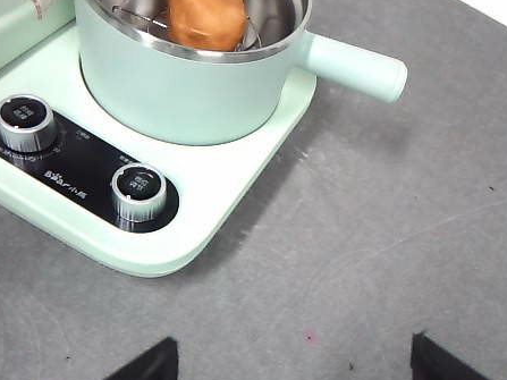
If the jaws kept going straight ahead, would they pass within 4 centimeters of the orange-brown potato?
no
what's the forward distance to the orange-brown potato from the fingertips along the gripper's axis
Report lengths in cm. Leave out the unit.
26.0
